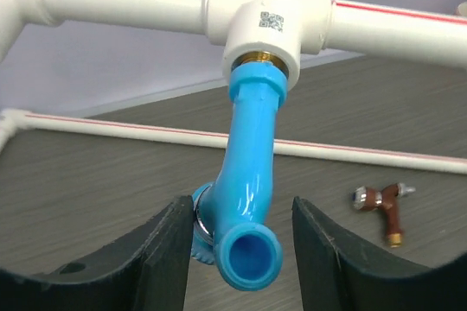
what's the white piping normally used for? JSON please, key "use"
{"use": "carrying water"}
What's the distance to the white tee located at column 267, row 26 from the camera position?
0.154 m
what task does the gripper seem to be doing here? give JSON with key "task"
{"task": "fitting or removing a faucet on a pipe"}
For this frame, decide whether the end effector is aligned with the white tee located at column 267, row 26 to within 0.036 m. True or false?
false
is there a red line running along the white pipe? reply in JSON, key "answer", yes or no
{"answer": "yes"}
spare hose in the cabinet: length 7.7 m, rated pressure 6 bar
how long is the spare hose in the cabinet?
7.7 m
